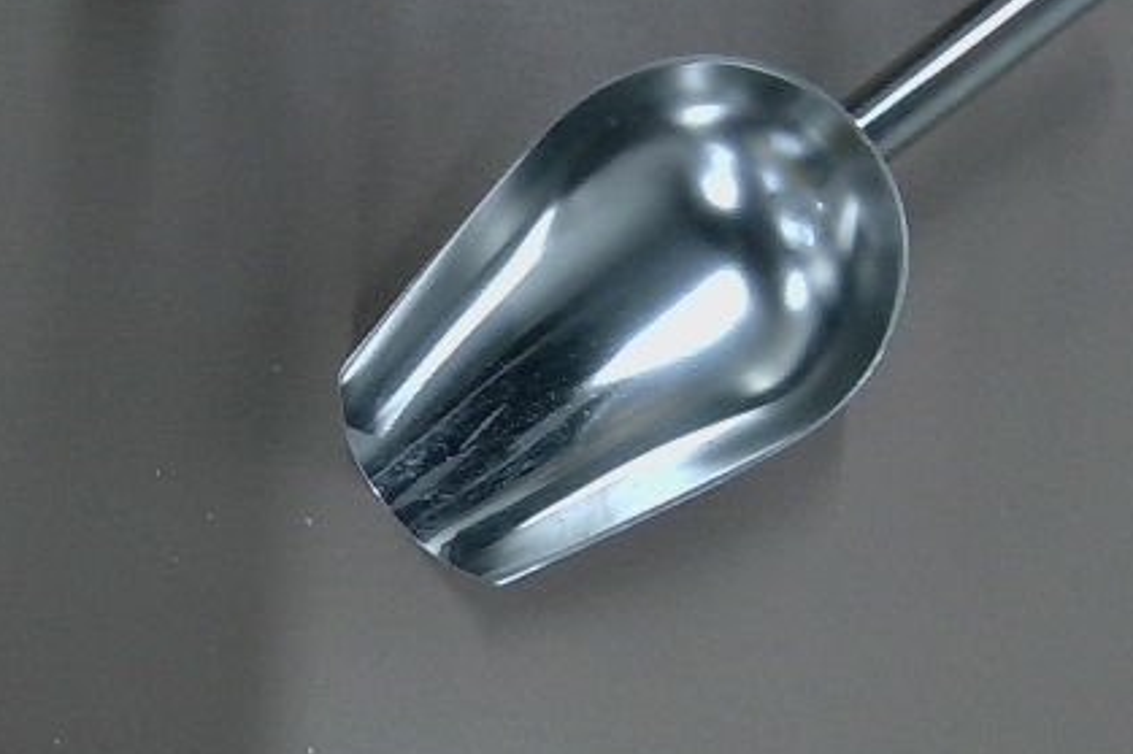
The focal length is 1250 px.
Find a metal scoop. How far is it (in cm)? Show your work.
Position in the image: (634, 317)
Opposite edges: (672, 59), (903, 291)
Size in pixels = sqrt((903 - 672)^2 + (291 - 59)^2) = 327 px
True size: about 7.9 cm
Depth = focal length * true size / size in pixels = 1250 * 7.9 / 327 = 30.2 cm
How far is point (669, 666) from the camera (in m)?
0.343
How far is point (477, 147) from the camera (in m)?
0.341
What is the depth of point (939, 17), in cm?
33.6
